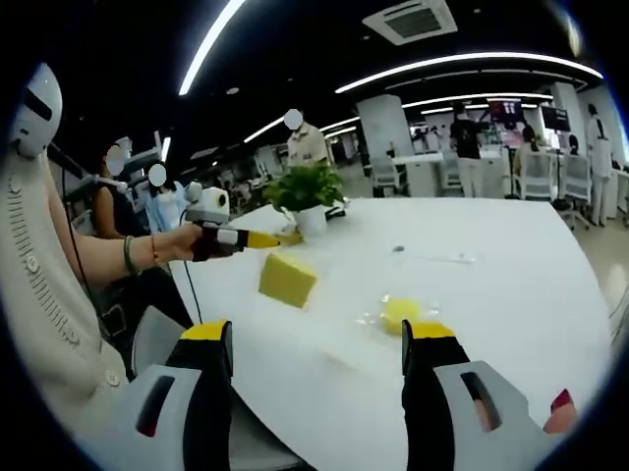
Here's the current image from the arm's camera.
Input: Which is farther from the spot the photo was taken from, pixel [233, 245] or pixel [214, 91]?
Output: Pixel [214, 91].
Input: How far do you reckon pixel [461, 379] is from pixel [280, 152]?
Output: 603.7 centimeters.
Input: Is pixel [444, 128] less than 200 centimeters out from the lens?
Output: No.
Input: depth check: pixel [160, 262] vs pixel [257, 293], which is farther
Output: Pixel [257, 293].
